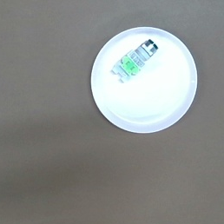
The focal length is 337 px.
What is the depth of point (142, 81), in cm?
60.1
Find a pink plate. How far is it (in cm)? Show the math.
Pixel: (163, 107)
Edge pixels: (90, 80), (197, 80)
Span in pixels = 197 - 90 = 107 px
Physical span ≈ 18.6 cm
Depth = focal length · physical span / span in pixels = 337 · 18.6 / 107 = 58.6 cm
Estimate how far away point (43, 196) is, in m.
0.640
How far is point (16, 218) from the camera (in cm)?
64.8
